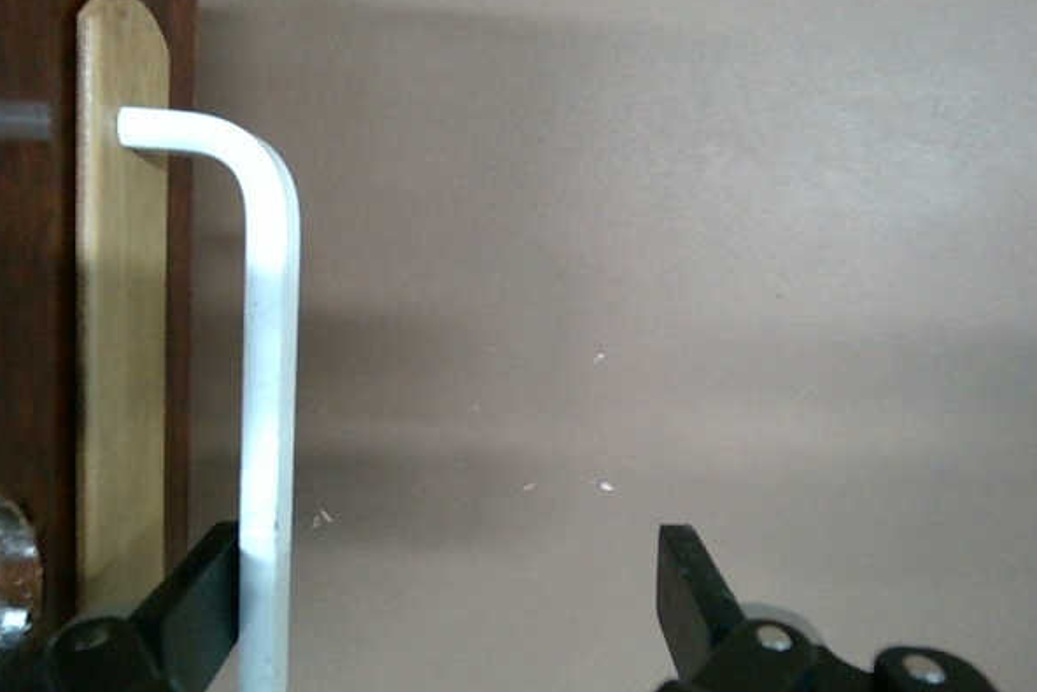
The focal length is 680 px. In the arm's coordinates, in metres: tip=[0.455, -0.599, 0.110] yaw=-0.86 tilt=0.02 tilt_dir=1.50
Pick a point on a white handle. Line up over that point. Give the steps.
White handle: at (163, 130)
Where the gripper would land: (482, 437)
Gap right in the image ~ -0.051 m
Gap up in the image ~ 0.100 m
Image right, in the arm's axes = (cos(yaw), sin(yaw)) = (cos(-0.86), sin(-0.86)) = (0.652, -0.758)
Image up, in the arm's axes = (-sin(yaw), cos(yaw)) = (0.758, 0.652)
Move = gap right * image right + gap up * image up = -0.051 * (0.652, -0.758) + 0.100 * (0.758, 0.652) = (0.043, 0.104) m
Target = tip + move = (0.455, -0.599) + (0.043, 0.104) = (0.498, -0.495) m
Length of the move = sqrt(0.043**2 + 0.104**2) = 0.113 m
Lined up to begin with (within 0.02 m)? 0.113 >= 0.02, so no
